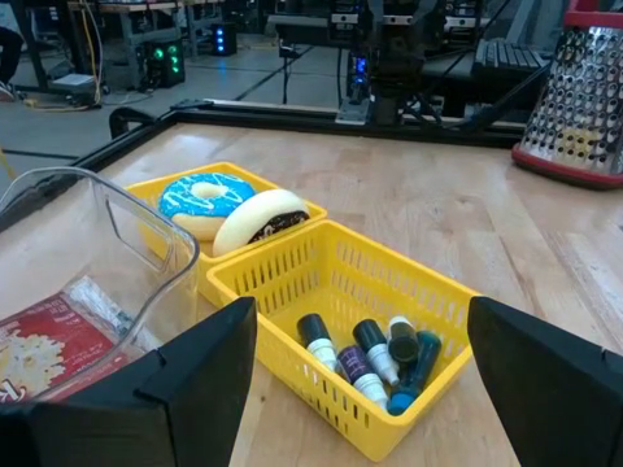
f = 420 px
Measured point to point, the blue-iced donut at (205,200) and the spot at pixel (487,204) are 33 cm apart.
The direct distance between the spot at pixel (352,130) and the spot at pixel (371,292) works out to 45 cm.
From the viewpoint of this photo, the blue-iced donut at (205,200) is 34 cm away.
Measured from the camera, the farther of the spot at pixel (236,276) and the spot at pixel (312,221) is the spot at pixel (312,221).
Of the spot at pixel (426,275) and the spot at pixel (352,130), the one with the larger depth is the spot at pixel (352,130).
